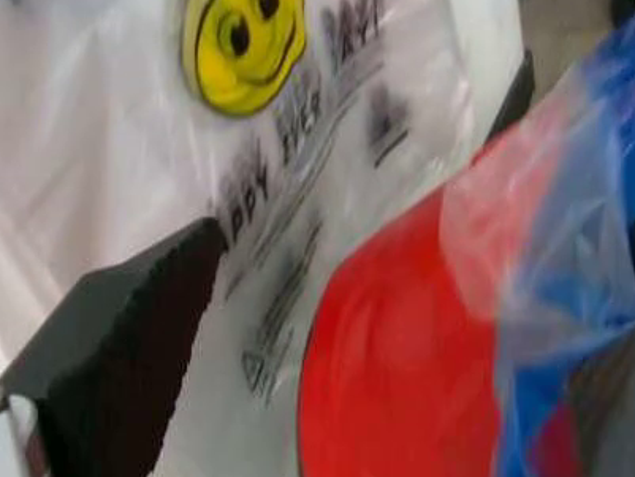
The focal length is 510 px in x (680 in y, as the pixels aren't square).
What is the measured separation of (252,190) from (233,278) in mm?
40

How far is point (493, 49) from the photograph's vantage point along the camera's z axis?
669mm

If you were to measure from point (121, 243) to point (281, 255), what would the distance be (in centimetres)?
11.1

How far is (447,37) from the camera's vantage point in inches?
16.05

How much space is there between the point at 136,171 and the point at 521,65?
654 millimetres

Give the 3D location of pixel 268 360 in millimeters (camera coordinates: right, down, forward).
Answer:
(-30, 58, 330)

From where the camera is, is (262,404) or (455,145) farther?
(455,145)

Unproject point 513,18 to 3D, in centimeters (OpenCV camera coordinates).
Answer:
(28.3, -23.7, 71.2)

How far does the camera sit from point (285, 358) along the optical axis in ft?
1.119

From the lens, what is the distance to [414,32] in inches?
15.71

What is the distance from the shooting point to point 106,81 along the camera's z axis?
248mm

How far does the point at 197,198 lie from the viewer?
0.928 feet

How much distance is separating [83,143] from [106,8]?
1.97 inches

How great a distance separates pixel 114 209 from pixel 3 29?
0.228ft

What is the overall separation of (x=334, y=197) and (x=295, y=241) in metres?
0.053

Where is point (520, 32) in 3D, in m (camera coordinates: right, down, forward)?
(0.302, -0.230, 0.736)

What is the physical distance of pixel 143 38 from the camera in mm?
263

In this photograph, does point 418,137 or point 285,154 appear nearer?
point 285,154

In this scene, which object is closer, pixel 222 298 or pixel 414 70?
pixel 222 298

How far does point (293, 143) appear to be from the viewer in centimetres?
34.3

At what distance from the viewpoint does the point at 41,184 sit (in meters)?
0.218
